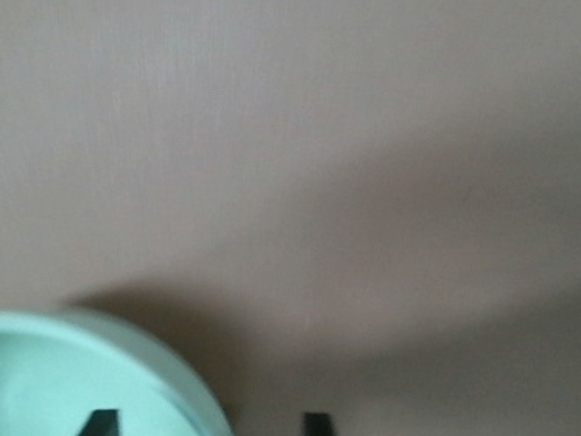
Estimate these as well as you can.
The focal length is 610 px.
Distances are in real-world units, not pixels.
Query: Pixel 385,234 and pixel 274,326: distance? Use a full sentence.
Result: Going straight from pixel 385,234 to pixel 274,326 covers 5.1 centimeters.
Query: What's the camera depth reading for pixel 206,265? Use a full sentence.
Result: As far as I can tell, pixel 206,265 is 21.5 centimeters from the camera.
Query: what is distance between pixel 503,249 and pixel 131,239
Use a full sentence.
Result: Going straight from pixel 503,249 to pixel 131,239 covers 12.9 centimeters.
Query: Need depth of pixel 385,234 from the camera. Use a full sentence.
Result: Measured from the camera, pixel 385,234 is 20.6 centimeters away.
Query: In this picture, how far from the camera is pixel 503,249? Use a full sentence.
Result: As far as I can tell, pixel 503,249 is 20.2 centimeters from the camera.
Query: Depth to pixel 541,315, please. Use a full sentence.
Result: In camera coordinates, pixel 541,315 has a depth of 20.4 centimeters.
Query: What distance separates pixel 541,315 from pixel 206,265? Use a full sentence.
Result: Pixel 541,315 and pixel 206,265 sit about 11.5 centimeters from each other.
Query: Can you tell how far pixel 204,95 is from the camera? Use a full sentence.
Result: In this image, the depth of pixel 204,95 is roughly 20.5 centimeters.
